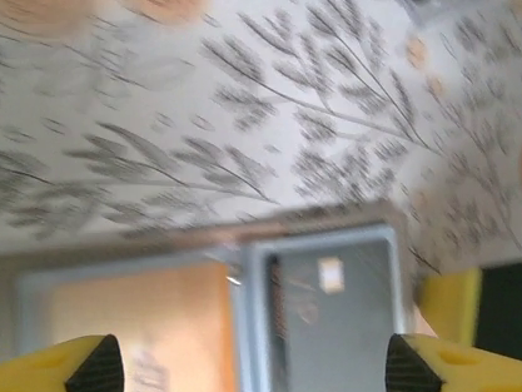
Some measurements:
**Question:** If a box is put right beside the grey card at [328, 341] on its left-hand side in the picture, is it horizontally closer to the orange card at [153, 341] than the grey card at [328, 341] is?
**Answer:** yes

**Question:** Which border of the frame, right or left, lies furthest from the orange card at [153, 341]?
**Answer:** right

